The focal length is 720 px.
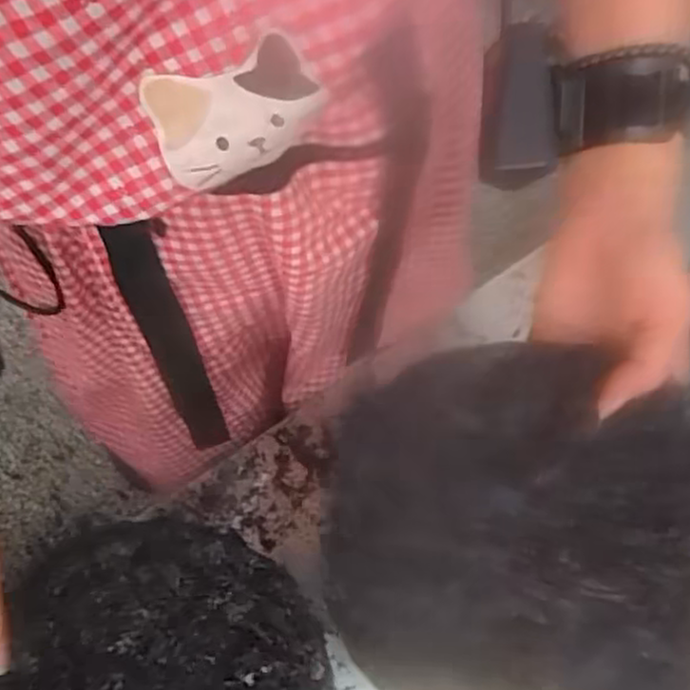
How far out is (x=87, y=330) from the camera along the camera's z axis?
49.0cm

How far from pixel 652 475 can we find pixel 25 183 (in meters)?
0.294

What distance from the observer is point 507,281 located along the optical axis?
64.4 cm

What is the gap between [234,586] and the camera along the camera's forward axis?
16.97 inches

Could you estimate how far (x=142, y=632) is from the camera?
0.416m

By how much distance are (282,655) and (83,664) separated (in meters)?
0.122

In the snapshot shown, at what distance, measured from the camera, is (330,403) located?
59.5cm

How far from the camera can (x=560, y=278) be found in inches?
14.63

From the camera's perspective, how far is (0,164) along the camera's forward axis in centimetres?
25.7

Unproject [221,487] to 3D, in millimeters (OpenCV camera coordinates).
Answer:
(-102, 120, 570)

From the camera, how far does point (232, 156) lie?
28.5 centimetres

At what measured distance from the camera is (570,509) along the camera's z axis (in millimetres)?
342

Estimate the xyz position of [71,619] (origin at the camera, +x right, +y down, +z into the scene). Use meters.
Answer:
(-0.170, 0.172, 0.415)

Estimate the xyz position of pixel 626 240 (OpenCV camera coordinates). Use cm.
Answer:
(12.8, -4.4, 34.7)
